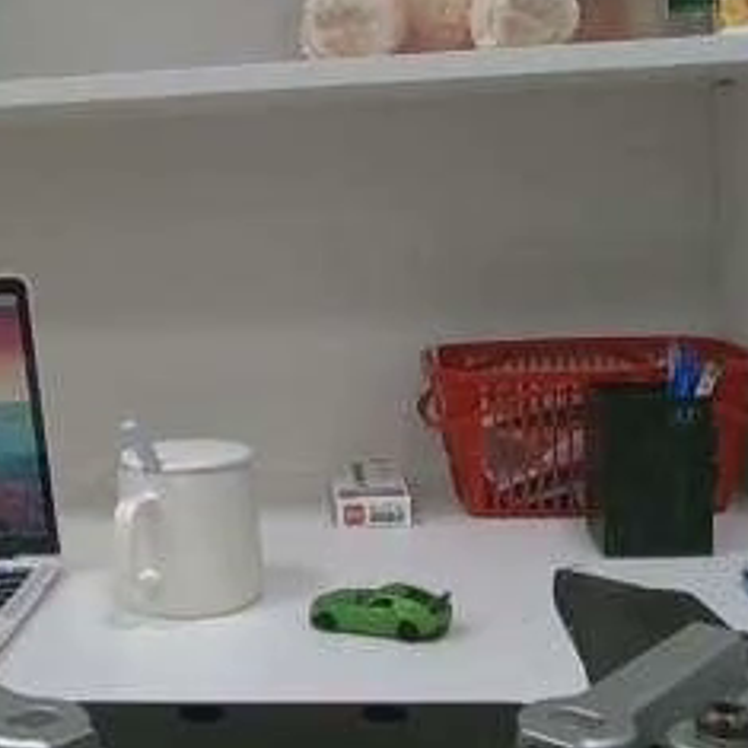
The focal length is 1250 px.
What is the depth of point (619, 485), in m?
0.834
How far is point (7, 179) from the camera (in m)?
1.144
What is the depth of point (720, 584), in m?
0.775
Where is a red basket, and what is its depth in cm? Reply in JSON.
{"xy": [510, 402], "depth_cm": 92.5}
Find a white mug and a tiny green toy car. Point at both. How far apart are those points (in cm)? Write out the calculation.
White mug: pixel (192, 561), depth ≈ 75.8 cm
Tiny green toy car: pixel (412, 615), depth ≈ 70.2 cm
Offset in the image plane ≈ 12.5 cm
Depth offset = 75.8 − 70.2 = 5.6 cm
Total distance = √(offset in the image plane² + depth offset²) = √(12.5² + 5.6²) = 13.7 cm
